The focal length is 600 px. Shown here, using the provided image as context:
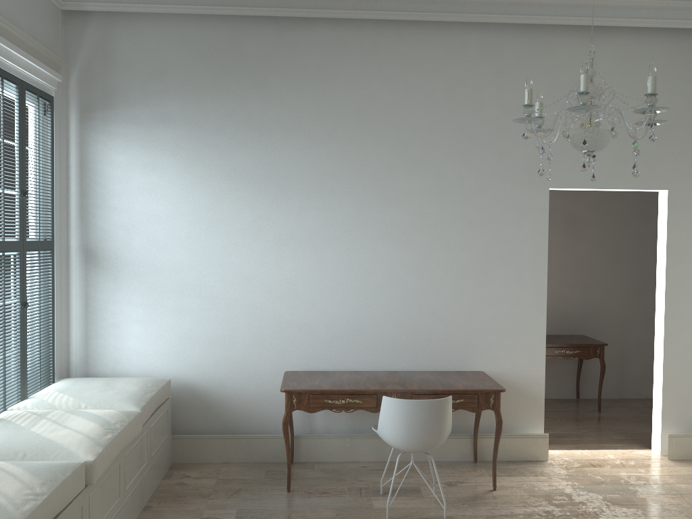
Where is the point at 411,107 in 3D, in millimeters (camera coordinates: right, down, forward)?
(474, -1108, 4359)

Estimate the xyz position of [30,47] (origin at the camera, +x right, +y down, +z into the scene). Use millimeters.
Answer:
(-1947, -1306, 3694)

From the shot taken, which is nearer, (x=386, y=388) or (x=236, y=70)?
(x=386, y=388)

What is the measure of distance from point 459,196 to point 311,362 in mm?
1628

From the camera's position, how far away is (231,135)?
14.1 feet

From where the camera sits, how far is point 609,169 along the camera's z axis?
4446 millimetres

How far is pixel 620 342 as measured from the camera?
6.17 m

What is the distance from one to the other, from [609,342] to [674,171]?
7.48 feet

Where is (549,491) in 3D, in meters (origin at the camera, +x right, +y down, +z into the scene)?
(1.31, 1.49, 3.85)

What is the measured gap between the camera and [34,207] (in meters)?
3.75

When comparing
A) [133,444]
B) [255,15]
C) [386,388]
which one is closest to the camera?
[133,444]

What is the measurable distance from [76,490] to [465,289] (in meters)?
2.87

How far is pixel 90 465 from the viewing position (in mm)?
2664

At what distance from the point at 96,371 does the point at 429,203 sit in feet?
8.84

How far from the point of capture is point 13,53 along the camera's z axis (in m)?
3.48

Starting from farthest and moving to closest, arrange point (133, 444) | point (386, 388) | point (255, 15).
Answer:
point (255, 15) > point (386, 388) > point (133, 444)

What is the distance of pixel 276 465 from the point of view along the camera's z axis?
4.25 meters

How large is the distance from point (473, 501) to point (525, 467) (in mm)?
737

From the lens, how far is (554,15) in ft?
14.0

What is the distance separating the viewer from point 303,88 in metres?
4.32

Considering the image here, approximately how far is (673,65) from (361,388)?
331 cm

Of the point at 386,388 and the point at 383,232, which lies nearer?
the point at 386,388

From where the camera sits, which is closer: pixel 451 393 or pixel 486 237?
pixel 451 393
